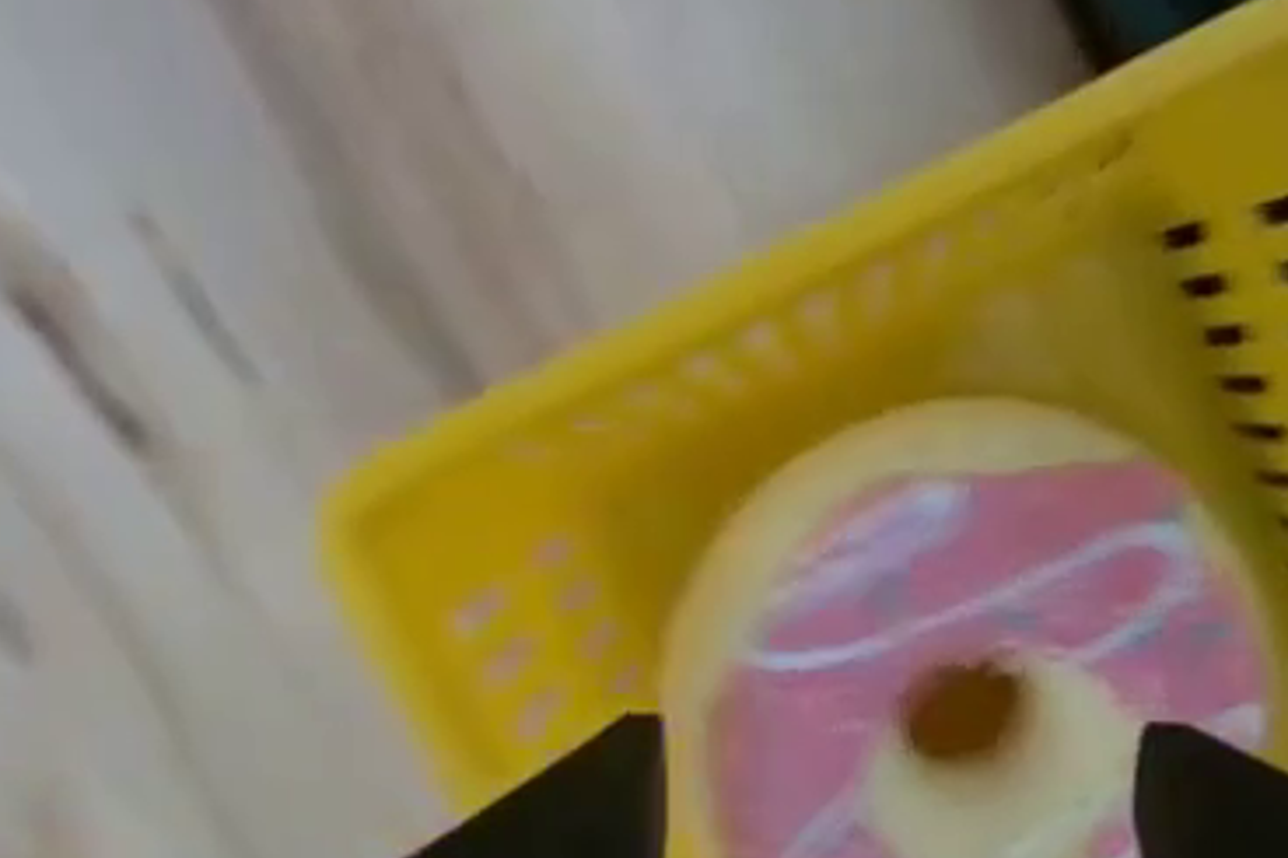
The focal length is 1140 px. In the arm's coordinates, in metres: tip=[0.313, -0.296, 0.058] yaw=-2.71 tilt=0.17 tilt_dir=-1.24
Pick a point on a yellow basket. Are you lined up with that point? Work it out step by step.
Yellow basket: pixel (1167, 267)
Going straight down, the gripper lands at: (881, 679)
Offset right in the picture: about 0.041 m
Offset up in the picture: about 0.051 m
Picture right, in the arm's axes = (cos(yaw), sin(yaw)) = (cos(-2.71), sin(-2.71)) = (-0.908, -0.418)
Picture up, in the arm's axes = (-sin(yaw), cos(yaw)) = (0.418, -0.908)
Move = offset right * picture right + offset up * picture up = 0.041 * (-0.908, -0.418) + 0.051 * (0.418, -0.908) = (-0.016, -0.063) m
Goal = tip + move = (0.313, -0.296) + (-0.016, -0.063) = (0.297, -0.359) m
Distance to move = sqrt((-0.016)^2 + (-0.063)^2) = 0.065 m
Lined up (within 0.02 m)? 0.065 >= 0.02, so no
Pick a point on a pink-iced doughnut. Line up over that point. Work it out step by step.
Pink-iced doughnut: pixel (974, 537)
Going straight down, the gripper lands at: (881, 679)
Offset right in the picture: about 0.012 m
Offset up in the picture: about 0.016 m
Picture right, in the arm's axes = (cos(yaw), sin(yaw)) = (cos(-2.71), sin(-2.71)) = (-0.908, -0.418)
Picture up, in the arm's axes = (-sin(yaw), cos(yaw)) = (0.418, -0.908)
Move = offset right * picture right + offset up * picture up = 0.012 * (-0.908, -0.418) + 0.016 * (0.418, -0.908) = (-0.004, -0.020) m
Goal = tip + move = (0.313, -0.296) + (-0.004, -0.020) = (0.309, -0.316) m
Distance to move = sqrt((-0.004)^2 + (-0.020)^2) = 0.02040 m
Already lined up (within 0.02 m)? 0.02040 >= 0.02, so no
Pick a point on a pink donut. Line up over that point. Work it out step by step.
Pink donut: pixel (1051, 565)
Going straight down, the gripper lands at: (881, 679)
Offset right in the picture: about 0.022 m
Offset up in the picture: about 0.013 m
Picture right, in the arm's axes = (cos(yaw), sin(yaw)) = (cos(-2.71), sin(-2.71)) = (-0.908, -0.418)
Picture up, in the arm's axes = (-sin(yaw), cos(yaw)) = (0.418, -0.908)
Move = offset right * picture right + offset up * picture up = 0.022 * (-0.908, -0.418) + 0.013 * (0.418, -0.908) = (-0.015, -0.021) m
Goal = tip + move = (0.313, -0.296) + (-0.015, -0.021) = (0.298, -0.317) m
Distance to move = sqrt((-0.015)^2 + (-0.021)^2) = 0.026 m
Already lined up (within 0.02 m)? 0.026 >= 0.02, so no
